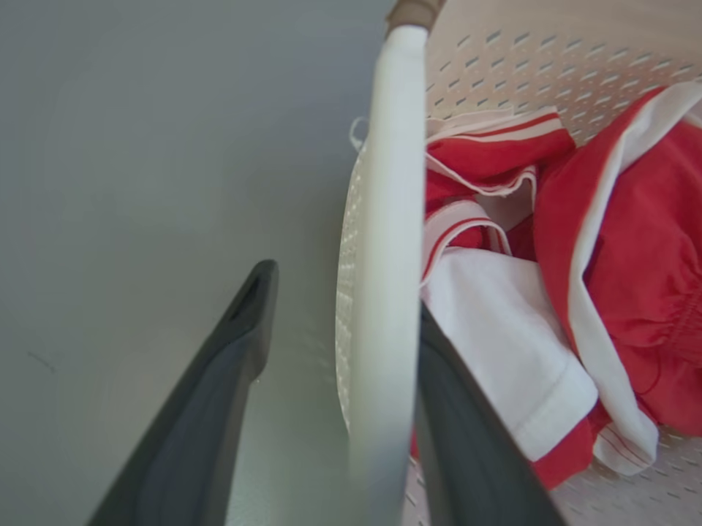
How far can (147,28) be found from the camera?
0.216 metres

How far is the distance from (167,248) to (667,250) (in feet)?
0.830

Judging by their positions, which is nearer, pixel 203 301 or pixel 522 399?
pixel 522 399

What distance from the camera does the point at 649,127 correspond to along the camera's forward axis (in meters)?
0.152

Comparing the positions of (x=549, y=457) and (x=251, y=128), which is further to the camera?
(x=251, y=128)

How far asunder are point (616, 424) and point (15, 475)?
0.333 meters

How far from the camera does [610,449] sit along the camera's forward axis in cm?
19.3

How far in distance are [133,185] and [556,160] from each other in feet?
0.790

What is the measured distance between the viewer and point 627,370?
18.2cm

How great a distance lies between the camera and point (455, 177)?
0.178 metres

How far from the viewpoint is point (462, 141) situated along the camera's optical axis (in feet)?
0.564

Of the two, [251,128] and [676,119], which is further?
[251,128]

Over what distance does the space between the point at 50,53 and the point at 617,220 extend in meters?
0.331

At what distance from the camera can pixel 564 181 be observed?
164 mm

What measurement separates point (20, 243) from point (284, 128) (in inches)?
7.11

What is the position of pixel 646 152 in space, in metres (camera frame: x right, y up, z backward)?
(0.124, 0.047, -0.155)

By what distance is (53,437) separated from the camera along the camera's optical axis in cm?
19.5

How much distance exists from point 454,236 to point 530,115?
0.232 ft

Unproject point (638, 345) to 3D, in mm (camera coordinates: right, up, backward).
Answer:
(126, -37, -166)

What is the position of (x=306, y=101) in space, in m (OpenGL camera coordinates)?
(-0.030, 0.109, -0.232)

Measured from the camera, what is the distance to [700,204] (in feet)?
0.487
